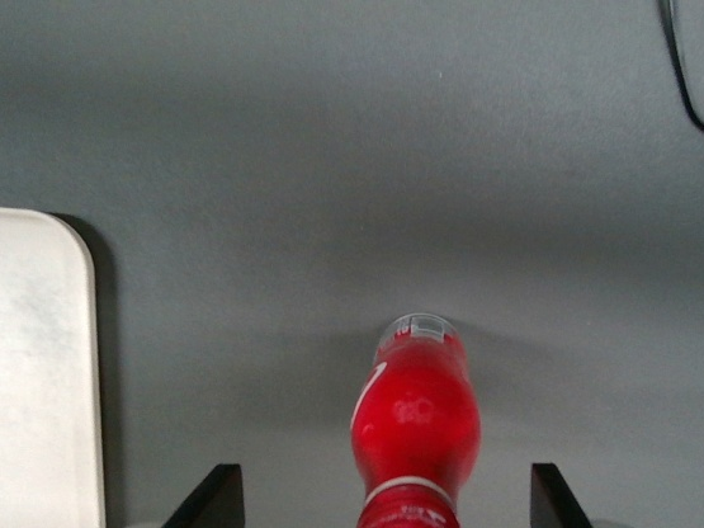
How distant is the bottle at pixel 415,477 from the gripper fingertips?
Answer: 2.5 cm
How distant is the tray at pixel 45,382 from the gripper fingertips?
Answer: 26.1 cm
